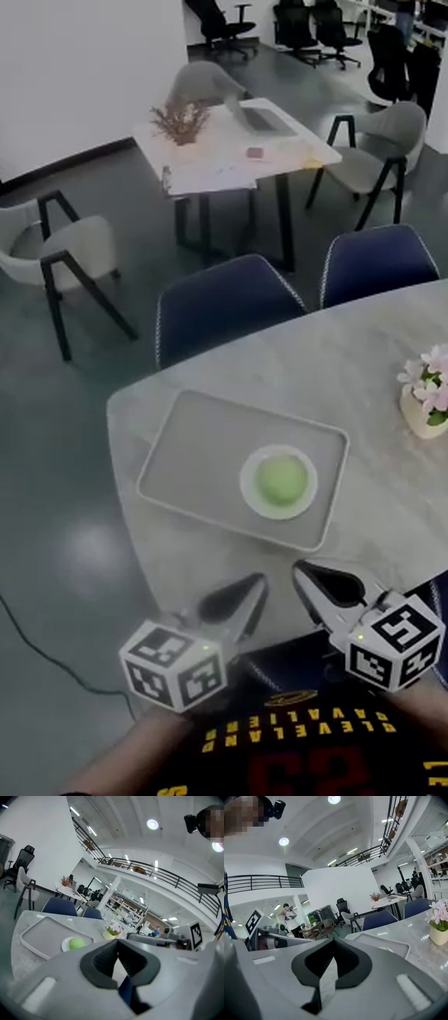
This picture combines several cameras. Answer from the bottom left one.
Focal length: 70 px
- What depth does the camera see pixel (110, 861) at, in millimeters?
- I'd estimate 4149 mm.
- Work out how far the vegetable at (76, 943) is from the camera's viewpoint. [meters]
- Approximately 0.290 m.
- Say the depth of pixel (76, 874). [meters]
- The depth is 4.454 m.
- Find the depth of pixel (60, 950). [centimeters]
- Roughly 25.3 cm.
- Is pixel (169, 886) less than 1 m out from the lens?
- no
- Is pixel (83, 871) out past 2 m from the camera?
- yes
